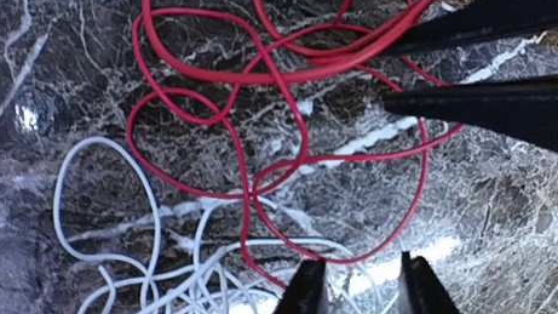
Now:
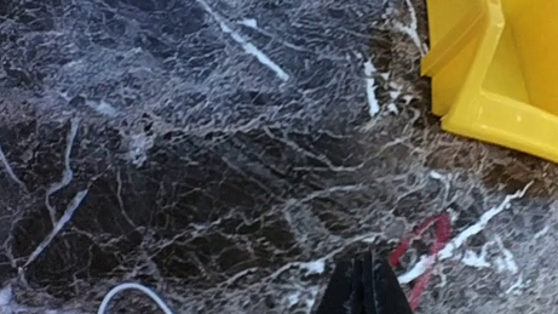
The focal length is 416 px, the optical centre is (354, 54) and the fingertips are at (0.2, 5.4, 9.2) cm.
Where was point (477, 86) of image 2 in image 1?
out of view
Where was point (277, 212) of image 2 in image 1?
[262, 43]
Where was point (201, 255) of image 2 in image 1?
[173, 96]
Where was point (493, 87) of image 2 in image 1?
out of view
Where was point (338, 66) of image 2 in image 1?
out of view
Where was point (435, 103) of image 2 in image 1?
out of view
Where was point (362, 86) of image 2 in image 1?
out of view
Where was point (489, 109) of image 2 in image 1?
out of view
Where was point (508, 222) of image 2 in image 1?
[522, 70]
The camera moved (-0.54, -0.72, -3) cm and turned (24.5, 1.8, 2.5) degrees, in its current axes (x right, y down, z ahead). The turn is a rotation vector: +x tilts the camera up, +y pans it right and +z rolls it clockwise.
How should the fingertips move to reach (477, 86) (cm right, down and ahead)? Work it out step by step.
In image 1: out of view, so can't triangulate
Depth by eye ≈ 22.2 cm
Right of the camera ≈ 6.8 cm
Down from the camera ≈ 1.7 cm
From the fingertips = (right, down, depth) - fingertips = (6.8, 1.7, 22.2) - (0.2, 5.4, 9.2) = (6.6, -3.7, 13.0) cm
Between the fingers? no
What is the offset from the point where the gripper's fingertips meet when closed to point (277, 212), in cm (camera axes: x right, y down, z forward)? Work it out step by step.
In image 1: (262, 43)
Lens distortion: too large to triangulate
Depth by eye ≈ 18.1 cm
Right of the camera ≈ -3.5 cm
Down from the camera ≈ 7.3 cm
From the fingertips = (right, down, depth) - fingertips = (-3.5, 7.3, 18.1) - (0.2, 5.4, 9.2) = (-3.7, 1.9, 8.9) cm
Between the fingers? no
